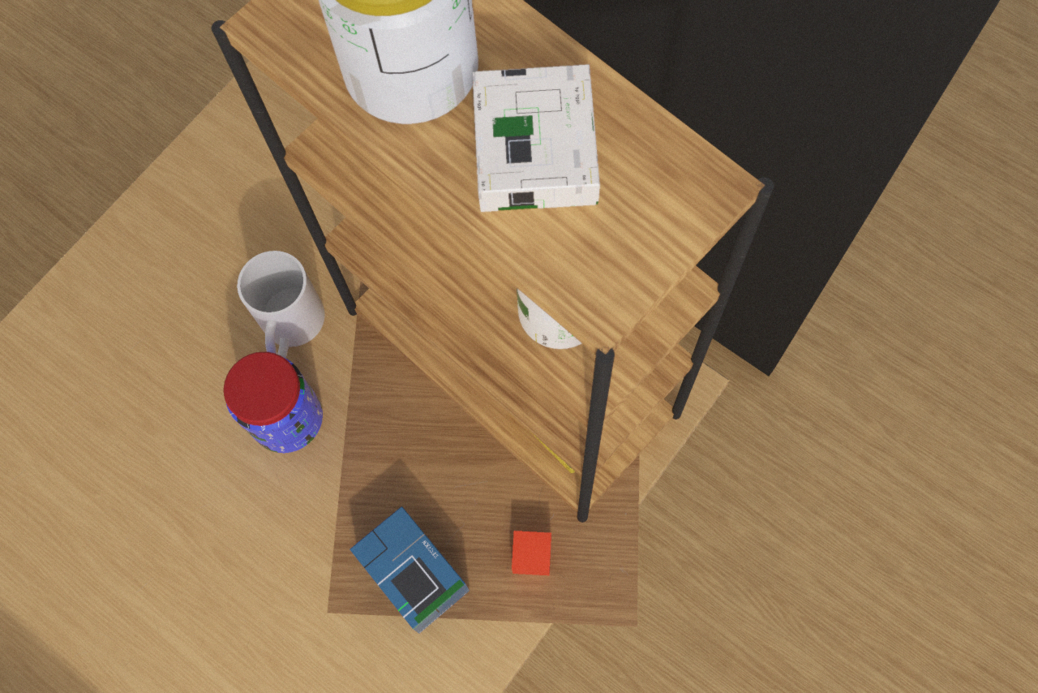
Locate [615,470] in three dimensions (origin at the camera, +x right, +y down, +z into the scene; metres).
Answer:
(0.101, 0.131, 1.183)

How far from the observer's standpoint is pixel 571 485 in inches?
46.40

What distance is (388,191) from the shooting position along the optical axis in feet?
2.98

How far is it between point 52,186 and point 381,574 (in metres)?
1.53

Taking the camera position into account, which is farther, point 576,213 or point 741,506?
point 741,506

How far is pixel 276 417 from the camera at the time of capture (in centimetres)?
110.4

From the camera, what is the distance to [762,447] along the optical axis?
206.8cm

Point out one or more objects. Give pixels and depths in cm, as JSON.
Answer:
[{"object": "jar", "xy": [272, 402], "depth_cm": 110.8}, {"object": "mug", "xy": [277, 291], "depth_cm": 127.0}]

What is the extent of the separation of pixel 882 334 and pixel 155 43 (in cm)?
161.7

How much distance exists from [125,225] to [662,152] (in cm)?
81.1

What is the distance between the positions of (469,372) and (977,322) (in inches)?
56.42

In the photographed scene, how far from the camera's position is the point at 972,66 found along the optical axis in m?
2.32

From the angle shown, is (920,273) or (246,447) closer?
(246,447)

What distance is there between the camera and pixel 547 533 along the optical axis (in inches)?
44.88

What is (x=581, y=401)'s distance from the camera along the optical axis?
0.84 m

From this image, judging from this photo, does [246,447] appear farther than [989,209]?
No

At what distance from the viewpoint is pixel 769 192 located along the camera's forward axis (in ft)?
2.31

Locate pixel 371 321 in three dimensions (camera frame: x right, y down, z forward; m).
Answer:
(-0.164, -0.027, 1.245)
